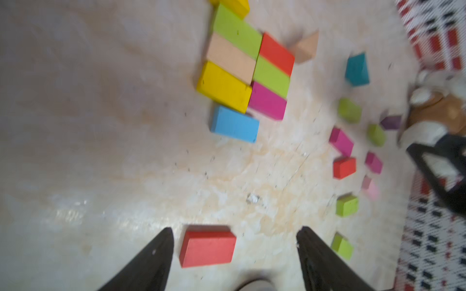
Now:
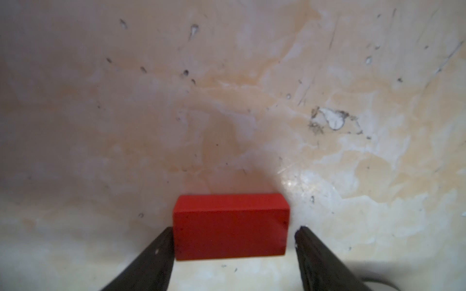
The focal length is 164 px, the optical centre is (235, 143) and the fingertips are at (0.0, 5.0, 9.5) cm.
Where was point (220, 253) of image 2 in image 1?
[204, 261]
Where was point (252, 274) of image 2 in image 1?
[209, 280]
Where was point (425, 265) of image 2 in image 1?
[282, 269]
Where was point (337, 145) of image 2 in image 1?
[255, 209]
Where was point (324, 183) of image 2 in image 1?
[248, 226]
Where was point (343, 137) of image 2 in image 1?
[257, 206]
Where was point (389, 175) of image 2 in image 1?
[271, 224]
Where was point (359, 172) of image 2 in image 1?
[261, 222]
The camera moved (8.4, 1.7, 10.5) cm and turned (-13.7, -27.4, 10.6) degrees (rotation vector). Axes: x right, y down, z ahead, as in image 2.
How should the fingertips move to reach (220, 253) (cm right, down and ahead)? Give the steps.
Match in image 1: (204, 261)
Lens distortion: small
Corrected for the turn = (204, 261) rotated by (13.7, 27.4, -10.6) degrees = (301, 210)
Shift in x = 301 - 220 = 81 px
Pixels from centre = 301 - 235 = 66 px
Depth = (focal length * move right - pixels from centre * move ahead) / shift = (164 * 8.4 - 66 * 10.5) / 81 = (1377.6 - 693) / 81 = 684.6 / 81 = 8.5 cm
Right of the camera ≈ -0.8 cm
Down from the camera ≈ 5.3 cm
From the fingertips = (right, down, depth) - fingertips = (-0.8, 5.3, 8.5) - (0.0, 5.0, 9.5) = (-0.8, 0.3, -1.0) cm
Between the fingers? yes
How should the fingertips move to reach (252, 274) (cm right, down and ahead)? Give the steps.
Match in image 1: (209, 280)
Lens distortion: small
Corrected for the turn = (209, 280) rotated by (13.7, 27.4, -10.6) degrees = (308, 225)
Shift in x = 308 - 252 = 56 px
Pixels from centre = 308 - 235 = 73 px
Depth = (focal length * move right - pixels from centre * move ahead) / shift = (164 * 8.4 - 73 * 10.5) / 56 = (1377.6 - 766.5) / 56 = 611.1 / 56 = 10.9 cm
Right of the camera ≈ 1.1 cm
Down from the camera ≈ 8.1 cm
From the fingertips = (right, down, depth) - fingertips = (1.1, 8.1, 10.9) - (0.0, 5.0, 9.5) = (1.1, 3.1, 1.4) cm
Between the fingers? no
